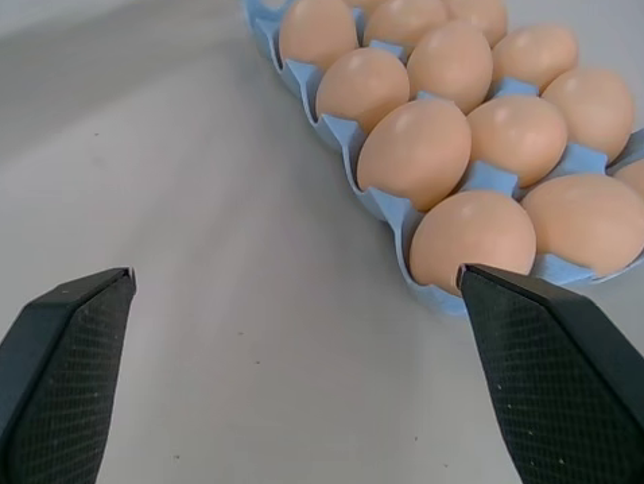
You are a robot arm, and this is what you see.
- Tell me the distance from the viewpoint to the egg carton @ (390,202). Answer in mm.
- About 219 mm from the camera.
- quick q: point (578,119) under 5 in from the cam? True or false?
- false
